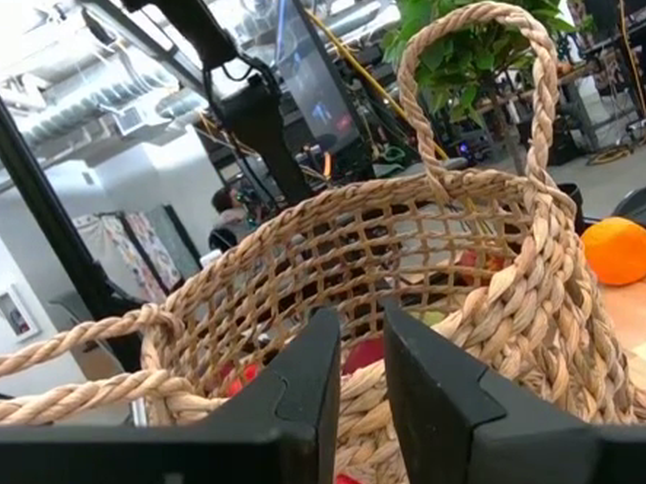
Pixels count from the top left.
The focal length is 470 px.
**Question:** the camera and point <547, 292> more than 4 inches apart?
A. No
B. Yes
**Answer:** B. Yes

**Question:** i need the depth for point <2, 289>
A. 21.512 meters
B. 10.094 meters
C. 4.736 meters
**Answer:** C. 4.736 meters

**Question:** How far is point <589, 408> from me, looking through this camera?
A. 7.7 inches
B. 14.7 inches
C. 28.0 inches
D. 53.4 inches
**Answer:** A. 7.7 inches

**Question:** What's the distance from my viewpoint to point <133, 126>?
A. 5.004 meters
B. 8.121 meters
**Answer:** A. 5.004 meters

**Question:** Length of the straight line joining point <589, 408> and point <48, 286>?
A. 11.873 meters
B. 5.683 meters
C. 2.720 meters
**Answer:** B. 5.683 meters

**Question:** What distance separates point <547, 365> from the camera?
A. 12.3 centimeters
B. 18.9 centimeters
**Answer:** B. 18.9 centimeters

